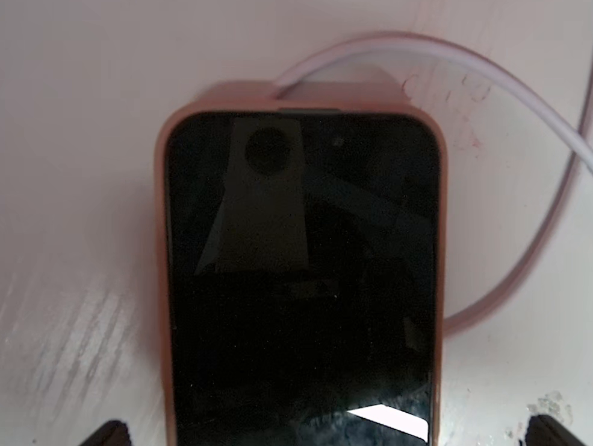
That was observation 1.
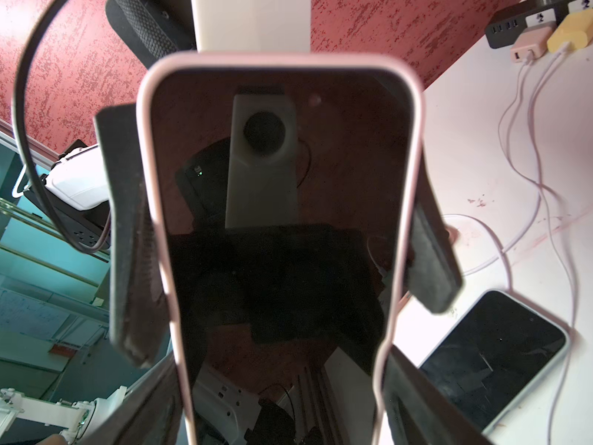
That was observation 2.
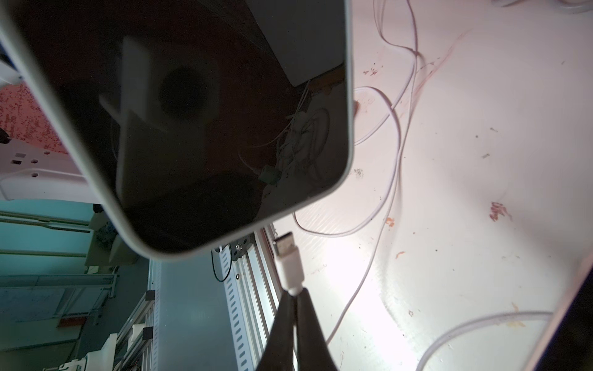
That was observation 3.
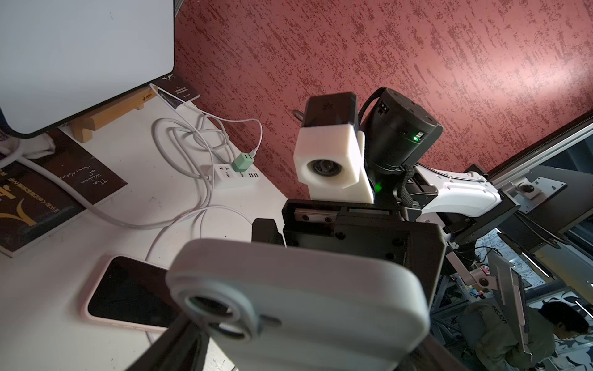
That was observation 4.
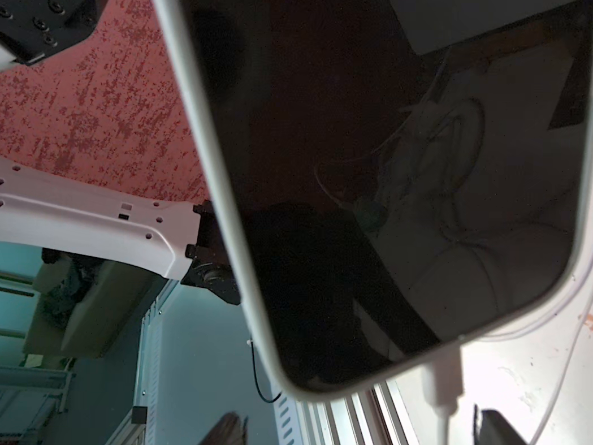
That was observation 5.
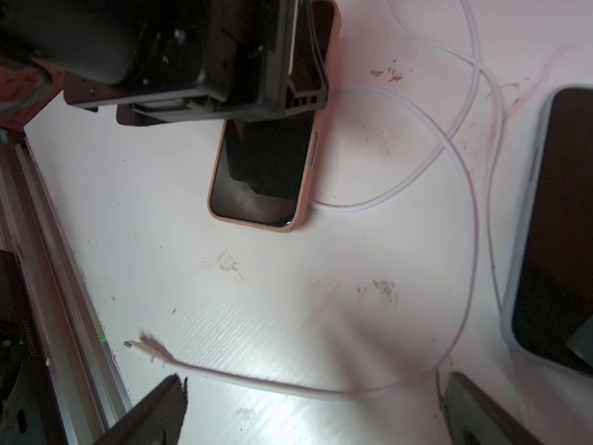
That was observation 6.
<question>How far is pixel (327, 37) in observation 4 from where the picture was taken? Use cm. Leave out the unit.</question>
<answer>58.1</answer>
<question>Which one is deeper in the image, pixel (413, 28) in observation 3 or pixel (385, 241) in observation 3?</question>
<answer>pixel (413, 28) in observation 3</answer>
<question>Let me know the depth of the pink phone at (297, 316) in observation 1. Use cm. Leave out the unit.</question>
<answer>11.1</answer>
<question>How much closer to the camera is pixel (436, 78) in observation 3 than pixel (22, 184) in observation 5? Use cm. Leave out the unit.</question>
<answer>10.5</answer>
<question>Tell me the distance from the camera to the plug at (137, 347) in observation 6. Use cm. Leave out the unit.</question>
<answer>20.6</answer>
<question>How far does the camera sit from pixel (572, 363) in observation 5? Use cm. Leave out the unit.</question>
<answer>21.9</answer>
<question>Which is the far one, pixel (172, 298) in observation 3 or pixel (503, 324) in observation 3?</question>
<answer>pixel (172, 298) in observation 3</answer>
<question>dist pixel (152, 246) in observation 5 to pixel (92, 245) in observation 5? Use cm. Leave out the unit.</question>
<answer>5.1</answer>
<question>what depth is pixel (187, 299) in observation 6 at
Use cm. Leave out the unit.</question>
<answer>20.6</answer>
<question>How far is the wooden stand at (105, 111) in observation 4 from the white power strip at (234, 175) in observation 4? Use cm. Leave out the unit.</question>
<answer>26.2</answer>
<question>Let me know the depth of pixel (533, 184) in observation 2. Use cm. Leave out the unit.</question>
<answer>34.1</answer>
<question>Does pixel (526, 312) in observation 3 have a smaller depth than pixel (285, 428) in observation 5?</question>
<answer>yes</answer>
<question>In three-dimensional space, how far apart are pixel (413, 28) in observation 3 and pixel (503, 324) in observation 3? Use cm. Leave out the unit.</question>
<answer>33.2</answer>
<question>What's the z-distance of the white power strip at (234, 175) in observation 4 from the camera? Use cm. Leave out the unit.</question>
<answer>53.1</answer>
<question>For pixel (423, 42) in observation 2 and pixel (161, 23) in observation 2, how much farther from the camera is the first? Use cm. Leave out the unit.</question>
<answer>43.2</answer>
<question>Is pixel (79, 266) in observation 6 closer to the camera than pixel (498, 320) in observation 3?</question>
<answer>no</answer>
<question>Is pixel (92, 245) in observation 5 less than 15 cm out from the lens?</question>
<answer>no</answer>
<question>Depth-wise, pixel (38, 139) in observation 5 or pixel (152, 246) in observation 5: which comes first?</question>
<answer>pixel (152, 246) in observation 5</answer>
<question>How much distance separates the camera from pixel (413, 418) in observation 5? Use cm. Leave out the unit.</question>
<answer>30.6</answer>
